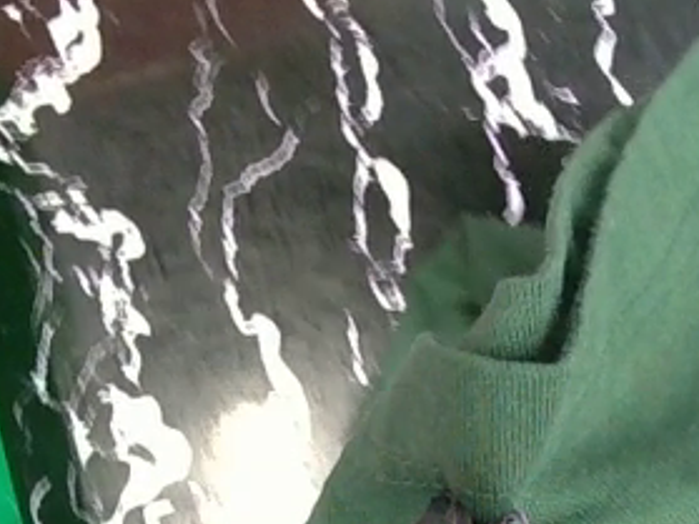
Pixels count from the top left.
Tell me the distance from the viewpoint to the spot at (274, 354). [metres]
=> It's about 0.371 metres away.
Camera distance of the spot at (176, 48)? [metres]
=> The spot at (176, 48) sits about 0.377 metres away.
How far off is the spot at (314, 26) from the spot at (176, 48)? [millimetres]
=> Straight line: 50 millimetres.
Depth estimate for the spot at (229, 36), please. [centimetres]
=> The spot at (229, 36) sits about 37.6 centimetres away.
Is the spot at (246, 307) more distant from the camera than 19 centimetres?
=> yes
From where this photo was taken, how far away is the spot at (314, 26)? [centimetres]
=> About 37.4 centimetres from the camera.
